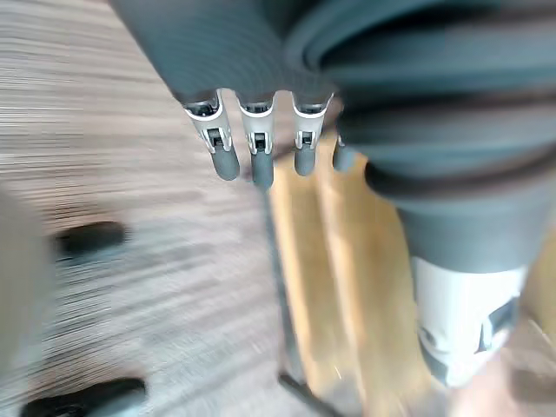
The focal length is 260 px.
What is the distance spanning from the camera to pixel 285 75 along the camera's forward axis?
8.4cm

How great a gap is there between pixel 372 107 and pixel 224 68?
47 mm

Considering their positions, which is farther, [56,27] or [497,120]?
[56,27]

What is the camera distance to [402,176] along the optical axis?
0.095 m

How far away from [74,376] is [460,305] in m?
0.596

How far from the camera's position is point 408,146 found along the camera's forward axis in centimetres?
7.9

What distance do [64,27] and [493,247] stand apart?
28.07 inches

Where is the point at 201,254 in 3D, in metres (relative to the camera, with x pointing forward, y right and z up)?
(0.581, -0.186, -0.087)

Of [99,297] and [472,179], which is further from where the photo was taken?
[99,297]

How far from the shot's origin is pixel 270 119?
129 mm

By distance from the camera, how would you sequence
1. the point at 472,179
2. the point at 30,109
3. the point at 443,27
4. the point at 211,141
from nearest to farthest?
the point at 443,27
the point at 472,179
the point at 211,141
the point at 30,109

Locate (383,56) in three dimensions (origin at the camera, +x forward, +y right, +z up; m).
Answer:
(0.062, 0.023, 0.037)

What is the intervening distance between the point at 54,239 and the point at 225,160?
1.567 ft

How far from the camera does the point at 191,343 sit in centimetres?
55.2

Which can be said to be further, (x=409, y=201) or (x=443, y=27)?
(x=409, y=201)

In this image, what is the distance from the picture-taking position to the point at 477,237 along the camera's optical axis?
0.354ft

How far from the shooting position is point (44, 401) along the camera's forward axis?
41.9 centimetres

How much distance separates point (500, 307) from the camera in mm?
144

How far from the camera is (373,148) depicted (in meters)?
0.088

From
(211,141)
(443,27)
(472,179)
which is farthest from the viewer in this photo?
(211,141)

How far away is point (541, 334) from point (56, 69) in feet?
2.797

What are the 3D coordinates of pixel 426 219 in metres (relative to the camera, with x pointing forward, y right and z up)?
(0.110, 0.059, -0.002)
